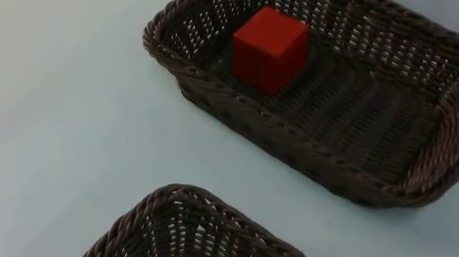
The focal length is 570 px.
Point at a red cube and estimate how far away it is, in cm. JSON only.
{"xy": [273, 41], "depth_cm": 50.9}
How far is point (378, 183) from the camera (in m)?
0.425
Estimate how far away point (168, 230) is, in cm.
43.8
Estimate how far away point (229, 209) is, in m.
0.419
